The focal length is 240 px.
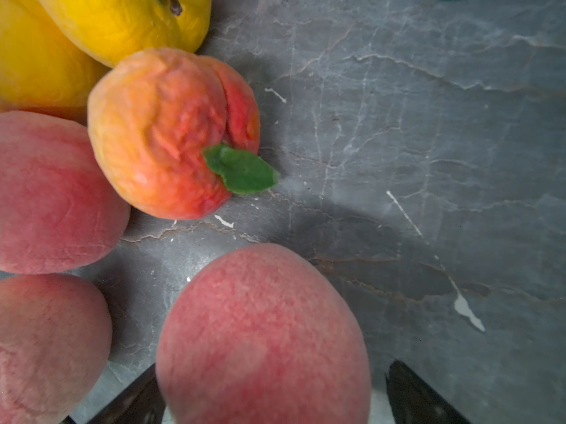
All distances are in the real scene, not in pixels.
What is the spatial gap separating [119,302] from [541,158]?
0.24m

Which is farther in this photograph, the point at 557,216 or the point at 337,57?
the point at 337,57

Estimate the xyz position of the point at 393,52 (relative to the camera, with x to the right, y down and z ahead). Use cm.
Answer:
(5.4, -7.2, 11.6)

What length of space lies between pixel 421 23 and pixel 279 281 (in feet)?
0.42

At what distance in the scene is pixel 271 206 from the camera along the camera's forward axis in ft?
0.43

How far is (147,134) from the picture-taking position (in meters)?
0.08

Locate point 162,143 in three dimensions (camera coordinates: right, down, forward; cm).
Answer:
(-4.1, -2.1, 7.9)

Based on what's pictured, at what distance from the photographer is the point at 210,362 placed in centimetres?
6.2

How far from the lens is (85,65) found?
0.13 m

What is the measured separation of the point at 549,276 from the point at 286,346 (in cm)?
11.2

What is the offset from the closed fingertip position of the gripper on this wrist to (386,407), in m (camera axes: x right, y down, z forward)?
(0.049, 0.035, 0.017)

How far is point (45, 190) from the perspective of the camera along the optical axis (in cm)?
10.0

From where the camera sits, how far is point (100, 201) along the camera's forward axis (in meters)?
0.12

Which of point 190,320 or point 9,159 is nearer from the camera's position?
point 190,320

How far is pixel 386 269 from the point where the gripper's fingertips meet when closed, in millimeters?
59

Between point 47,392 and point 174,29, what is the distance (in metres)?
0.18

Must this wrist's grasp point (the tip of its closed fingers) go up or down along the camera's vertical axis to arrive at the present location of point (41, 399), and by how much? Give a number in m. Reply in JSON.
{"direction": "down", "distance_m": 0.032}

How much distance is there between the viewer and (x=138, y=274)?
0.16 m

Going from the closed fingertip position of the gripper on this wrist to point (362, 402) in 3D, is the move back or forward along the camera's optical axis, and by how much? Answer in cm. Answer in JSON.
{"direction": "back", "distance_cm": 2.8}

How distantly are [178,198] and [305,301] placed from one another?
0.06 m

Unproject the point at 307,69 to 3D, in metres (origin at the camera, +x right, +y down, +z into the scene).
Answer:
(0.013, -0.072, 0.128)

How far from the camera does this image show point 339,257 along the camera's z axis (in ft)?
0.39

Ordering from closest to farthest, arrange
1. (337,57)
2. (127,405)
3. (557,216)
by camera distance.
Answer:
1. (127,405)
2. (557,216)
3. (337,57)

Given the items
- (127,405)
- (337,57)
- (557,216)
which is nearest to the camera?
(127,405)

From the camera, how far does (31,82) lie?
0.12m

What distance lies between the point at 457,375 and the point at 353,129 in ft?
0.37
